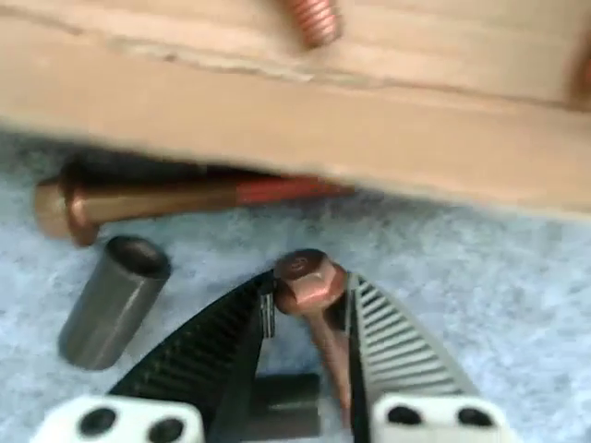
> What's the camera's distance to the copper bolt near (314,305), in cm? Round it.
about 11 cm
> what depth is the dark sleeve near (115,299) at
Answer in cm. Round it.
about 11 cm
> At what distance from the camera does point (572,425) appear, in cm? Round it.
about 14 cm
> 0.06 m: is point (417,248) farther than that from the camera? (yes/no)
yes
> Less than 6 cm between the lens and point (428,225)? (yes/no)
no
